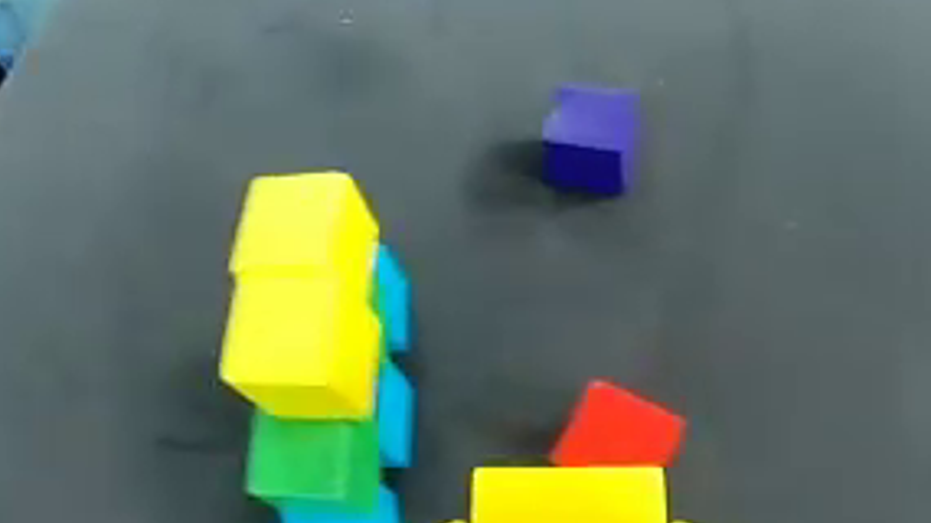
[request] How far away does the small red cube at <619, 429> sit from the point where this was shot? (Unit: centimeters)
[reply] 20.4 cm
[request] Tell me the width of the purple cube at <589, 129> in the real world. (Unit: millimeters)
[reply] 35 mm
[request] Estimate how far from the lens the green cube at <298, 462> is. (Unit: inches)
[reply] 6.8 in
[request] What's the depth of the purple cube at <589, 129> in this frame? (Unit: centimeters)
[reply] 25.9 cm
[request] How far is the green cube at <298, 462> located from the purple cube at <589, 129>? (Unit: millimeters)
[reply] 160 mm
